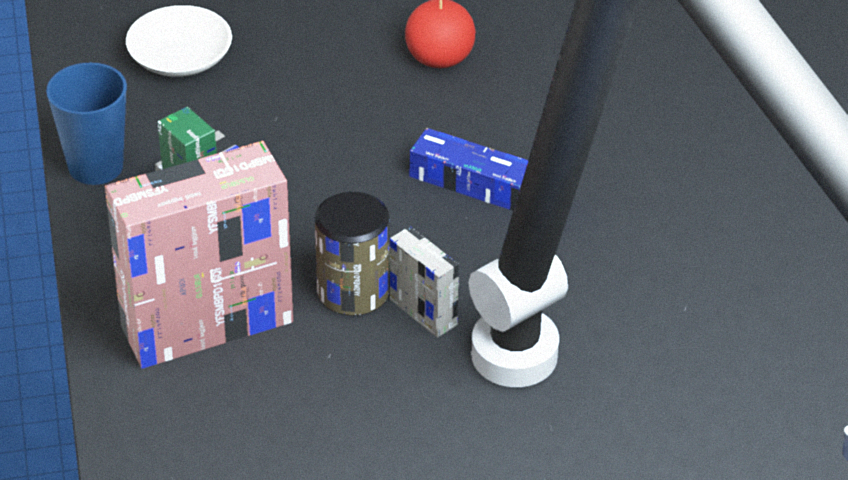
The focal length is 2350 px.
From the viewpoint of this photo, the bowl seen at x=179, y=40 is 2.69 meters away.
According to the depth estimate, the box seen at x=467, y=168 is 2.48 meters from the camera.
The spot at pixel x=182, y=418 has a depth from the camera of 2.28 meters.
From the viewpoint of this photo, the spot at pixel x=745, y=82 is 1.80 meters away.
